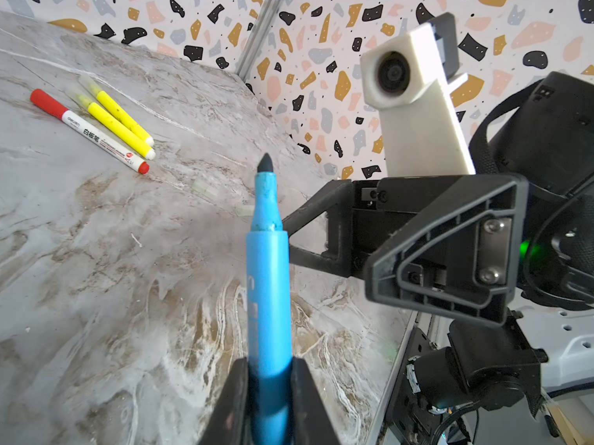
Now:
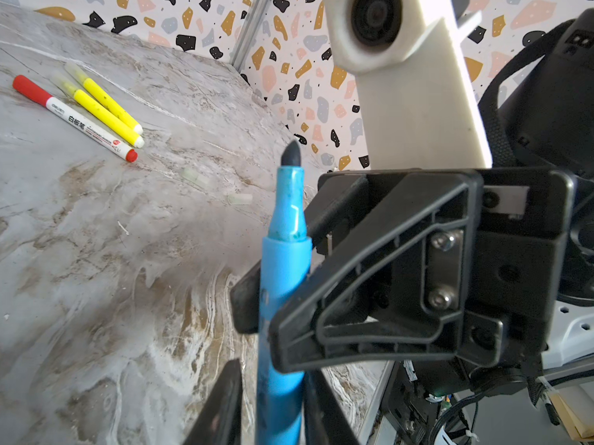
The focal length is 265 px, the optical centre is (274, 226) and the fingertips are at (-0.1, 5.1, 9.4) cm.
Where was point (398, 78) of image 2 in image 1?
[407, 114]
